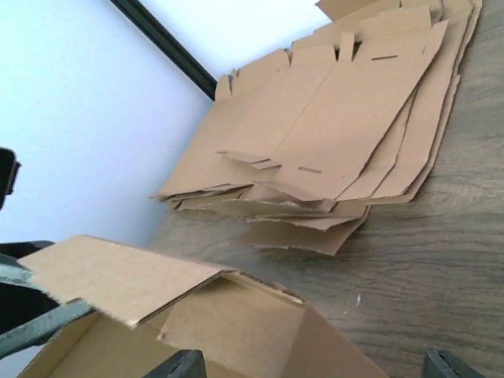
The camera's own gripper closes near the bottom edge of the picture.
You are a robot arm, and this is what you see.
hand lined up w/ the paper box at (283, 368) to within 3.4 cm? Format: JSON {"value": true}
